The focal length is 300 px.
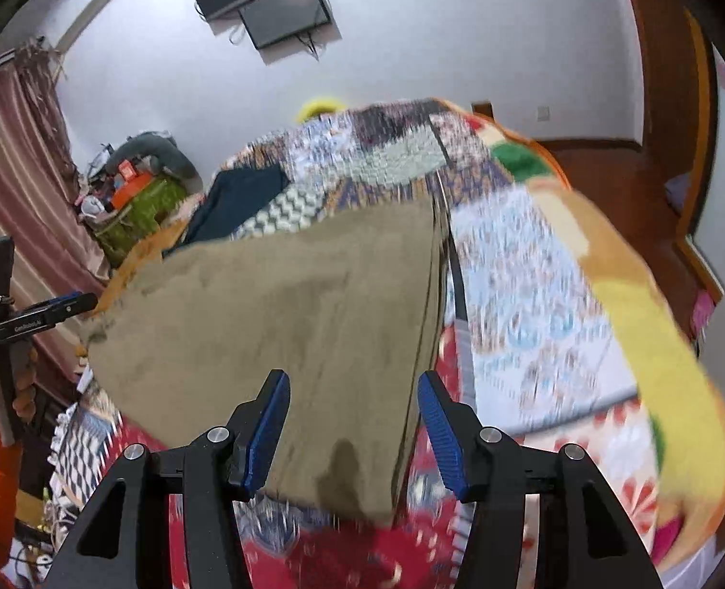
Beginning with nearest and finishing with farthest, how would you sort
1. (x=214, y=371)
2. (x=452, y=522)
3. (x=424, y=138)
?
(x=452, y=522) < (x=214, y=371) < (x=424, y=138)

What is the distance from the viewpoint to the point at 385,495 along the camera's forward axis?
0.416 feet

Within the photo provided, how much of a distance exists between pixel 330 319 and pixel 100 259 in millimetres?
2002

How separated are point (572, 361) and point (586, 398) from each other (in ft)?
0.085

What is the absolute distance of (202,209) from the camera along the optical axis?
0.588m

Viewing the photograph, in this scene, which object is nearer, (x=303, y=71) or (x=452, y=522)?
(x=452, y=522)

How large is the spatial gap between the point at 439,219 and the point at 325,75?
4.575ft

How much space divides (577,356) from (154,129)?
2116 millimetres

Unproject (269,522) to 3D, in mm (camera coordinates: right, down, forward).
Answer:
(-47, 117, 115)

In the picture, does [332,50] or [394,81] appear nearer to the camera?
[332,50]

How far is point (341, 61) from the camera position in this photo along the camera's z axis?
1.156m

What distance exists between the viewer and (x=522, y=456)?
0.062 metres

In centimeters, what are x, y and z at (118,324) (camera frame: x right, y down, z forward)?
(-26.2, 3.0, 24.1)

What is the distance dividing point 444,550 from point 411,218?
12.11 inches

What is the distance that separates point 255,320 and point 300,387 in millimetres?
70

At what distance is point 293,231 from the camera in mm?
357

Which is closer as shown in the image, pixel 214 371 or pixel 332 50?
pixel 214 371

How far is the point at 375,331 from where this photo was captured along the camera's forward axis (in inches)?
8.61

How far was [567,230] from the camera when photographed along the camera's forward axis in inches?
8.72

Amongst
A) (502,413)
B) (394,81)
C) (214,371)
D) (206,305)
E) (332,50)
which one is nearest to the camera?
(502,413)

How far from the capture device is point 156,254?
0.749 metres

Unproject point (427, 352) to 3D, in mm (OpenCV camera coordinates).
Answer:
(45, 40, 201)

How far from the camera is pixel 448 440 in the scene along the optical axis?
0.077 m
